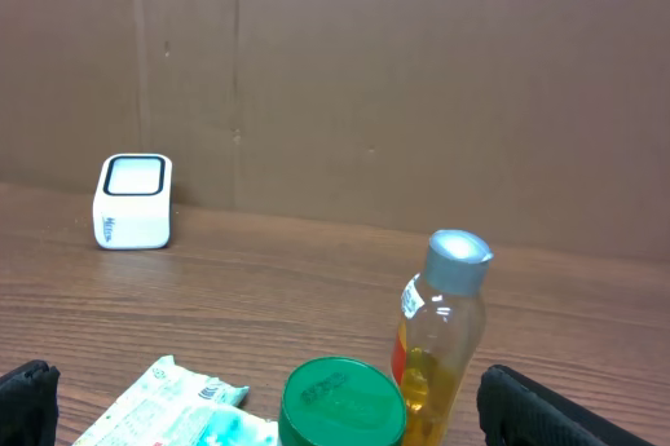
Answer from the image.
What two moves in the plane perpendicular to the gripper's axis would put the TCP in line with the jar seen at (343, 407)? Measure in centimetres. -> right 3.2 centimetres / down 9.6 centimetres
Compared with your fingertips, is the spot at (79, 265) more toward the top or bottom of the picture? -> top
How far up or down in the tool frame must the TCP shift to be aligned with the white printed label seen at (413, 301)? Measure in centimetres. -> down 5.9 centimetres
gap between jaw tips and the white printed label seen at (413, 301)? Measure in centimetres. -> about 15.3 centimetres
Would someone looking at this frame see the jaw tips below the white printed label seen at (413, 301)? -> yes
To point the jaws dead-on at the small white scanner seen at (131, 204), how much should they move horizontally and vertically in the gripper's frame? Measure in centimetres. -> left 17.8 centimetres / down 10.8 centimetres
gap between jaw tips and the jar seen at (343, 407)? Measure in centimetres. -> about 13.0 centimetres
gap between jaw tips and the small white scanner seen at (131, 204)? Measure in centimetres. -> about 44.7 centimetres
